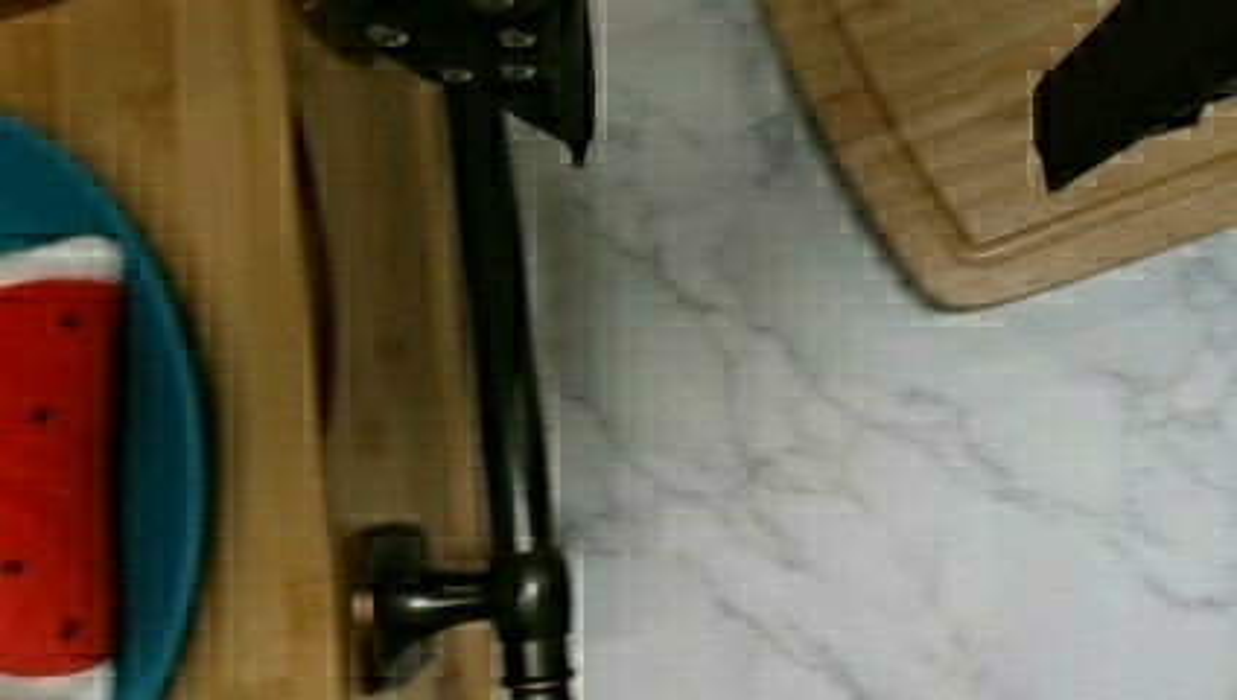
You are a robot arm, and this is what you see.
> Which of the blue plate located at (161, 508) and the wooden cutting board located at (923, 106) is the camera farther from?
My answer is the wooden cutting board.
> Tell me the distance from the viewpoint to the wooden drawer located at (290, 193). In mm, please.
About 272 millimetres from the camera.
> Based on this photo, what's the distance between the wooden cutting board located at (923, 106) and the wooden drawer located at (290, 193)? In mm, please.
Estimated: 232 millimetres.
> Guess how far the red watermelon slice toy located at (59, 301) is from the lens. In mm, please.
Roughly 241 millimetres.
